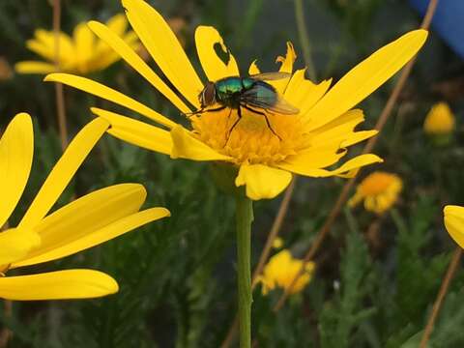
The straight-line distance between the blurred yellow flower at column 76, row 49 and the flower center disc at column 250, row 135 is 14.8 centimetres.
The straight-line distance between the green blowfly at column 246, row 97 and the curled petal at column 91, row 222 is 2.4 centimetres.
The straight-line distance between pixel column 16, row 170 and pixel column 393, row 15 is 23.3 centimetres.
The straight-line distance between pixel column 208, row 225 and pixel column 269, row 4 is 17.1 centimetres.
